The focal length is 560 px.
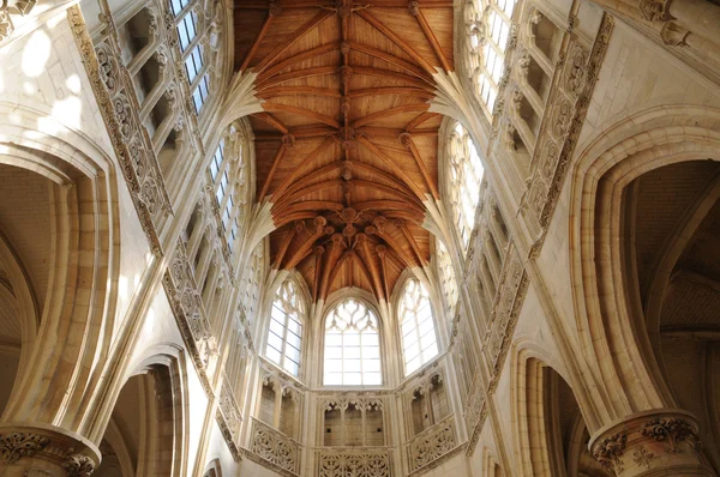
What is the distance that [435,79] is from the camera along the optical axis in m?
16.8

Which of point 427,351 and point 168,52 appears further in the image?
point 427,351

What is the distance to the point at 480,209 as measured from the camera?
1445 cm

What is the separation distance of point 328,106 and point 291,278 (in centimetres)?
742

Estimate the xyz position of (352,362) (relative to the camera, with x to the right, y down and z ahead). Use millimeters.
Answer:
(-294, 4687, 21281)

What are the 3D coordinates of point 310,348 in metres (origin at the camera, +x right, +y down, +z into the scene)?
(-1.89, 4.16, 21.38)

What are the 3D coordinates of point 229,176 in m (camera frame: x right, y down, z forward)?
(-3.91, -1.86, 16.94)

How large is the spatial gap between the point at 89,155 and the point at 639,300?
27.4ft

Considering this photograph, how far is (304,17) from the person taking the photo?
16.8 m

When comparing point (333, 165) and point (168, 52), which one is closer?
point (168, 52)

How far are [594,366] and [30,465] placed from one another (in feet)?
24.6

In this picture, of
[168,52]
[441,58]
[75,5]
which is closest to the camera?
[75,5]

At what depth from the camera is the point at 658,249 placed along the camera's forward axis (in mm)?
10141

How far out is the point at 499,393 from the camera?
13.0 meters

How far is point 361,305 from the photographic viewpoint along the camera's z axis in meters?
23.7

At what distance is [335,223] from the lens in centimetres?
2297

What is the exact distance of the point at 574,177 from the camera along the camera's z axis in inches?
348

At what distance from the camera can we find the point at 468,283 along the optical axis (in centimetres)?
1605

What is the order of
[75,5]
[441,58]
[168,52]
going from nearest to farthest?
[75,5] < [168,52] < [441,58]

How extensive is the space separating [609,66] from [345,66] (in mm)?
11257

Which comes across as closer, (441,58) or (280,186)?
(441,58)

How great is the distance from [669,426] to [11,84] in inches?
339

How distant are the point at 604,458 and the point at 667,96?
15.3ft
